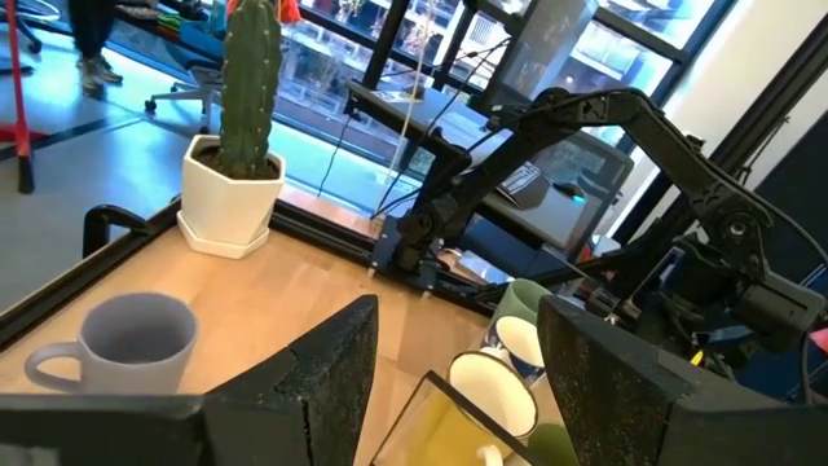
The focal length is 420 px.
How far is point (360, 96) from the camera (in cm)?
126.0
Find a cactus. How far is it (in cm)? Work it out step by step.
Pixel: (254, 31)
Edges: (223, 89), (276, 90)
Span in the image = √((276 − 223)² + (90 − 89)²) = 53 px
Physical span ≈ 6.5 cm
Depth = focal length × physical span / span in the image = 420 × 6.5 / 53 = 51.5 cm
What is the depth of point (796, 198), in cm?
248.4
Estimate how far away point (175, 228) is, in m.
0.635
